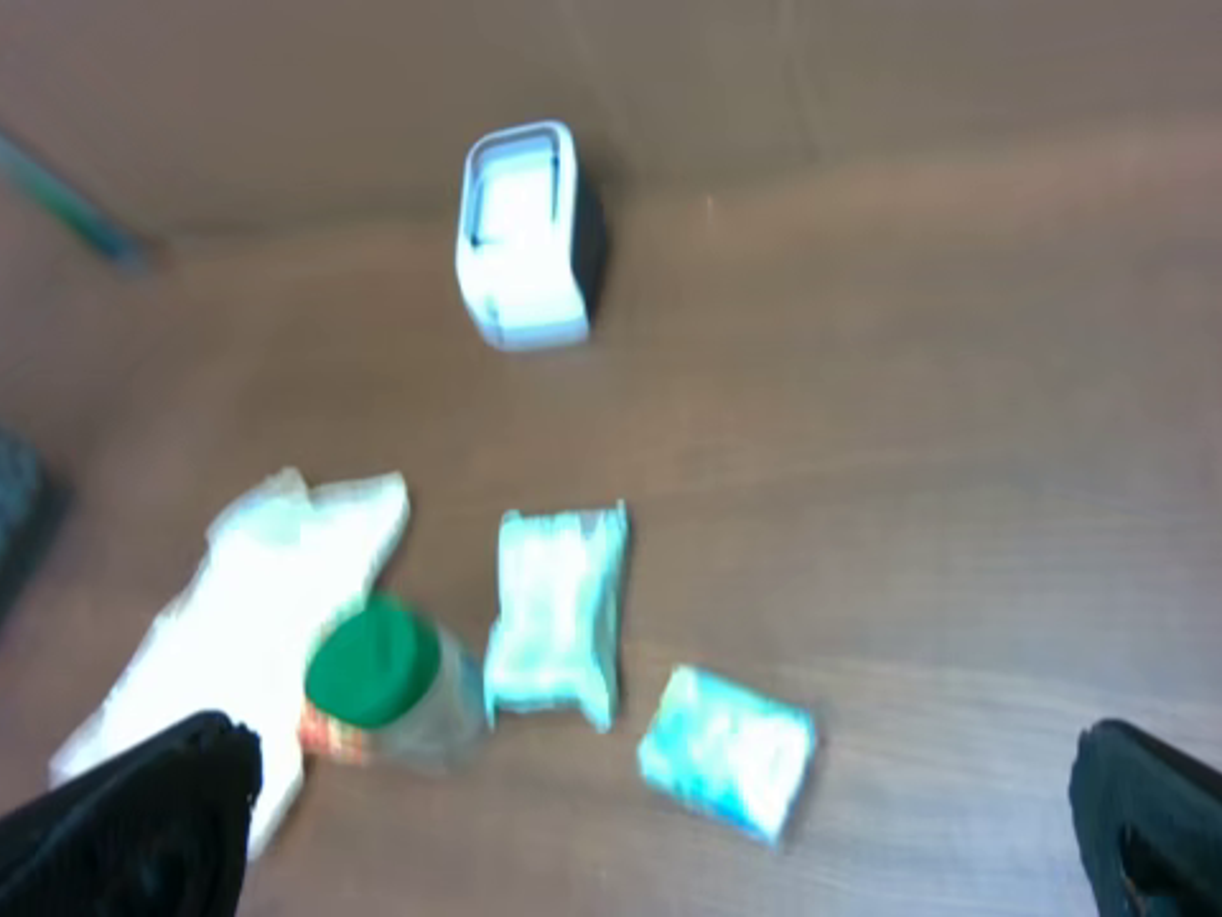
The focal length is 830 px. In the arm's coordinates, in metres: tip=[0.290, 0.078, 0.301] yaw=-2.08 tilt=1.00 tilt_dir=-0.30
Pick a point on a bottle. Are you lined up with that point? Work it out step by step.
Bottle: at (395, 678)
Going straight down, the gripper lands at: (906, 893)
Error right in the picture ≈ -0.219 m
Error up in the picture ≈ 0.089 m
Picture right, in the arm's axes = (cos(yaw), sin(yaw)) = (cos(-2.08), sin(-2.08)) = (-0.487, -0.873)
Picture up, in the arm's axes = (-sin(yaw), cos(yaw)) = (0.873, -0.487)
Move = error right · picture right + error up · picture up = -0.219 · (-0.487, -0.873) + 0.089 · (0.873, -0.487) = (0.184, 0.148) m
Goal = tip + move = (0.290, 0.078) + (0.184, 0.148) = (0.474, 0.226) m
Length of the move = √(0.184² + 0.148²) = 0.236 m
Lined up (within 0.02 m)? 0.236 ≥ 0.02, so no
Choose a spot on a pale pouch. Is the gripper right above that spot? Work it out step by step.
Pale pouch: at (553, 638)
Going straight down, the gripper lands at: (906, 893)
Error right in the picture ≈ -0.165 m
Error up in the picture ≈ 0.122 m
Picture right, in the arm's axes = (cos(yaw), sin(yaw)) = (cos(-2.08), sin(-2.08)) = (-0.487, -0.873)
Picture up, in the arm's axes = (-sin(yaw), cos(yaw)) = (0.873, -0.487)
Move = error right · picture right + error up · picture up = -0.165 · (-0.487, -0.873) + 0.122 · (0.873, -0.487) = (0.187, 0.085) m
Goal = tip + move = (0.290, 0.078) + (0.187, 0.085) = (0.477, 0.163) m
Length of the move = √(0.187² + 0.085²) = 0.205 m
Lined up (within 0.02 m)? 0.205 ≥ 0.02, so no
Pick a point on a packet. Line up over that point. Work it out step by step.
Packet: at (729, 742)
Going straight down, the gripper lands at: (906, 893)
Error right in the picture ≈ -0.069 m
Error up in the picture ≈ 0.061 m
Picture right, in the arm's axes = (cos(yaw), sin(yaw)) = (cos(-2.08), sin(-2.08)) = (-0.487, -0.873)
Picture up, in the arm's axes = (-sin(yaw), cos(yaw)) = (0.873, -0.487)
Move = error right · picture right + error up · picture up = -0.069 · (-0.487, -0.873) + 0.061 · (0.873, -0.487) = (0.087, 0.031) m
Goal = tip + move = (0.290, 0.078) + (0.087, 0.031) = (0.377, 0.109) m
Length of the move = √(0.087² + 0.031²) = 0.092 m
Lined up already (within 0.02 m)? 0.092 ≥ 0.02, so no
